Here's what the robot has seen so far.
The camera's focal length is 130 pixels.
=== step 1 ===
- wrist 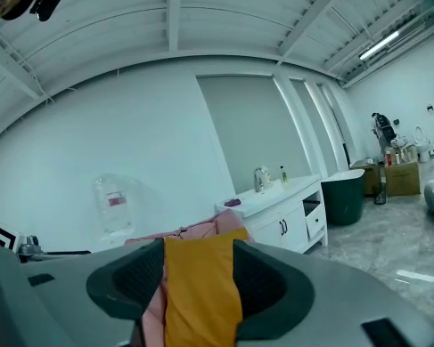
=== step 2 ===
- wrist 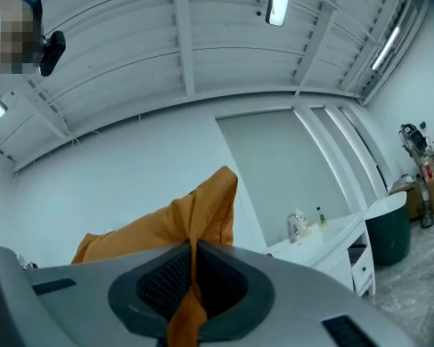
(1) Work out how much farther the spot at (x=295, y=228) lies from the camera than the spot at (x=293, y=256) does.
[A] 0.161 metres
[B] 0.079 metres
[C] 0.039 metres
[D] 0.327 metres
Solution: D
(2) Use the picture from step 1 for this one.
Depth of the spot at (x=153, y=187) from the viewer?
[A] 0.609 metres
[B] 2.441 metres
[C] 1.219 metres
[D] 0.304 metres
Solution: C
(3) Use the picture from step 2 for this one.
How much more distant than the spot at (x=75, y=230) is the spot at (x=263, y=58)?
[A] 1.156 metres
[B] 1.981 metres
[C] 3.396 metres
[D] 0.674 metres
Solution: D
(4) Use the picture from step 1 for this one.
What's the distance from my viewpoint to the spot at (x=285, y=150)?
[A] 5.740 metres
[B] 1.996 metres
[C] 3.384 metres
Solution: B
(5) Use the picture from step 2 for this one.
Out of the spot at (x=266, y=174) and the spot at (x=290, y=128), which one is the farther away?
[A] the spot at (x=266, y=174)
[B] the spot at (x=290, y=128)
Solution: B
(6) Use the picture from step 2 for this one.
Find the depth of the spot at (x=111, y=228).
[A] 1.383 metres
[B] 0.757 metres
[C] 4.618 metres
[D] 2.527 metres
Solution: B
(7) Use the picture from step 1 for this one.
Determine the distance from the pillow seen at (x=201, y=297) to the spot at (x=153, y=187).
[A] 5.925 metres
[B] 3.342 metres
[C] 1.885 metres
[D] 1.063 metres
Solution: D
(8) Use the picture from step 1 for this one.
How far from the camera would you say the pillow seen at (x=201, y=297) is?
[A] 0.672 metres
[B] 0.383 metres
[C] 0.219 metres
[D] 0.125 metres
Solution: B
